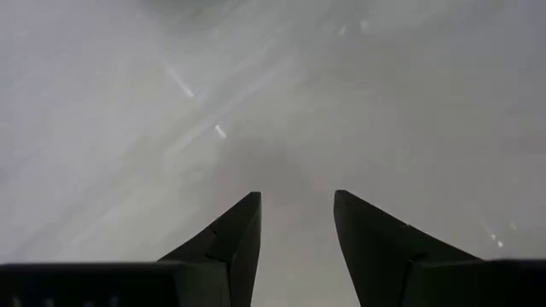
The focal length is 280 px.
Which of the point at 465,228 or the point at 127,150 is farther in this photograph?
the point at 465,228

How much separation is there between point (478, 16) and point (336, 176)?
18.8 cm

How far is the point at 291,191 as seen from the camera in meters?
0.212

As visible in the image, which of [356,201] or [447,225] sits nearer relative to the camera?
[356,201]

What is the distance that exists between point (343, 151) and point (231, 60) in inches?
4.33

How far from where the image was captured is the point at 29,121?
7.24 inches

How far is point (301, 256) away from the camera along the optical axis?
0.212 meters

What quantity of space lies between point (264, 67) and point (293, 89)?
28 millimetres

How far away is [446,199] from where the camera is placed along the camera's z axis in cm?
23.1

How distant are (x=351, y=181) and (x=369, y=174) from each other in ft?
0.053

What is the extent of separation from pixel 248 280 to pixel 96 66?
0.189m

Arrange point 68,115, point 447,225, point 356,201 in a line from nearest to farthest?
point 356,201
point 68,115
point 447,225

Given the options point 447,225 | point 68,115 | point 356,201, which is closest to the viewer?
point 356,201

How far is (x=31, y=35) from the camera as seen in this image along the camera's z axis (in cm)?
18.5

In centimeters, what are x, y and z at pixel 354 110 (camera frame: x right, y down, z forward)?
(6.3, -3.6, 22.0)

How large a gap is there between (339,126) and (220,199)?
0.108 metres

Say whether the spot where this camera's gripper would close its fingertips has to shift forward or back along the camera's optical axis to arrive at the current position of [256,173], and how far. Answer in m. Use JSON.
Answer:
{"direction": "forward", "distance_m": 0.098}

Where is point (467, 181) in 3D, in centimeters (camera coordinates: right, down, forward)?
(16.4, 2.1, 23.4)

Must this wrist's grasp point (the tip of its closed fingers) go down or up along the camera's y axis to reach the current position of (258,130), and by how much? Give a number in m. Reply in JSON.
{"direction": "up", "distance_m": 0.039}

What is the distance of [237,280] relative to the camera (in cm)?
6.6

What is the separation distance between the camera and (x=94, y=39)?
191mm

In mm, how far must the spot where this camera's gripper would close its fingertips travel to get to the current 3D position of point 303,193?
105

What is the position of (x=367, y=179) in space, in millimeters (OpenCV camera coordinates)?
(74, 19, 221)

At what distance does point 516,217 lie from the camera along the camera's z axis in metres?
0.241

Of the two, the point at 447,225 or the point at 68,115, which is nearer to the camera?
the point at 68,115

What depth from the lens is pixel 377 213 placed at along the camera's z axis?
3.22 inches

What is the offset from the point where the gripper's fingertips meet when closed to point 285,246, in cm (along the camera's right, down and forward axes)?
(-0.2, 4.9, 10.1)
